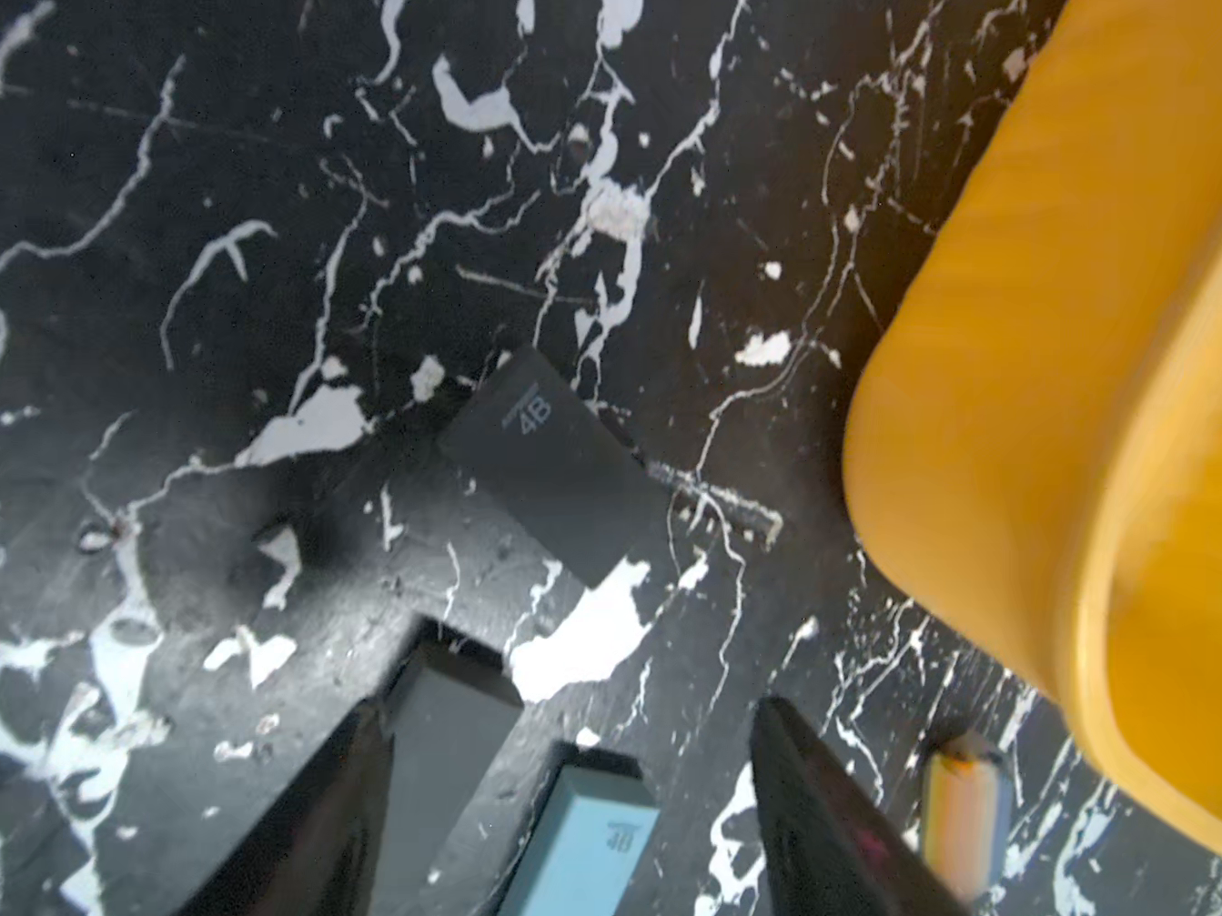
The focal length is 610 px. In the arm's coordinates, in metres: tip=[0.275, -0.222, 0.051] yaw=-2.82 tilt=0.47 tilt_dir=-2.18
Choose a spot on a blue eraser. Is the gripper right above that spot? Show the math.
Blue eraser: at (580, 845)
Going straight down, the gripper lands at: (506, 600)
Gap right in the image ≈ 0.013 m
Gap up in the image ≈ -0.055 m
Image right, in the arm's axes = (cos(yaw), sin(yaw)) = (cos(-2.82), sin(-2.82)) = (-0.949, -0.316)
Image up, in the arm's axes = (-sin(yaw), cos(yaw)) = (0.316, -0.949)
Move = gap right · image right + gap up · image up = 0.013 · (-0.949, -0.316) + (-0.055) · (0.316, -0.949) = (-0.030, 0.048) m
Target = tip + move = (0.275, -0.222) + (-0.030, 0.048) = (0.245, -0.174) m
Length of the move = √((-0.030)² + 0.048²) = 0.057 m
Lined up (within 0.02 m)? 0.057 ≥ 0.02, so no
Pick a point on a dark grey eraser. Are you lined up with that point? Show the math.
Dark grey eraser: at (448, 731)
Going straight down, the gripper lands at: (506, 600)
Gap right in the image ≈ -0.015 m
Gap up in the image ≈ -0.019 m
Image right, in the arm's axes = (cos(yaw), sin(yaw)) = (cos(-2.82), sin(-2.82)) = (-0.949, -0.316)
Image up, in the arm's axes = (-sin(yaw), cos(yaw)) = (0.316, -0.949)
Move = gap right · image right + gap up · image up = -0.015 · (-0.949, -0.316) + (-0.019) · (0.316, -0.949) = (0.008, 0.023) m
Target = tip + move = (0.275, -0.222) + (0.008, 0.023) = (0.283, -0.199) m
Length of the move = √(0.008² + 0.023²) = 0.024 m
Lined up (within 0.02 m)? 0.024 ≥ 0.02, so no
